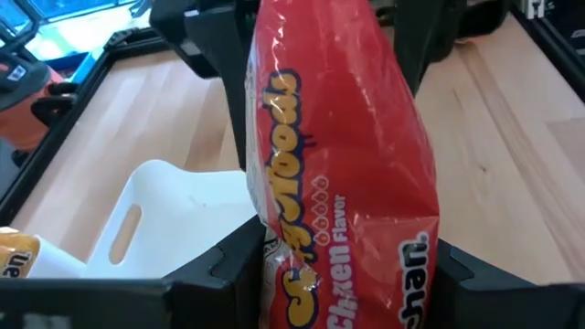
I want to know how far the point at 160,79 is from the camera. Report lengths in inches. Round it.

The camera is 21 inches from the point at 160,79.

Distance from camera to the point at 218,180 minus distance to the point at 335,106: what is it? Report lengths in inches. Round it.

Roughly 9 inches farther from the camera.

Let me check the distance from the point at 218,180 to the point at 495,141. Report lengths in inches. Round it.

About 12 inches.

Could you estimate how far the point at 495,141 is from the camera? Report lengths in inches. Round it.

Maybe 12 inches.

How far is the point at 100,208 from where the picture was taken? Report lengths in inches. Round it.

Around 15 inches.

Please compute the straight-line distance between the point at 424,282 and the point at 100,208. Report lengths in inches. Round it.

I get 16 inches.

